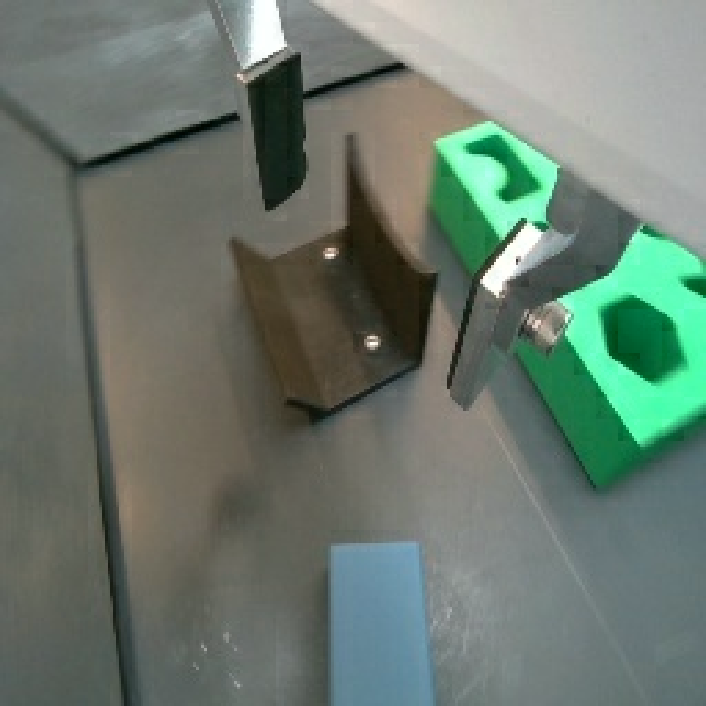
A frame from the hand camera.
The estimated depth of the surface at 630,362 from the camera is 31 cm.
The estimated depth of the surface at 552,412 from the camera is 30 cm.
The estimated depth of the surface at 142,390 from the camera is 31 cm.
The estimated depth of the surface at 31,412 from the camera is 26 cm.
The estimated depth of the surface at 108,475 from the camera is 28 cm.
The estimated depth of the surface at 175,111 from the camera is 44 cm.
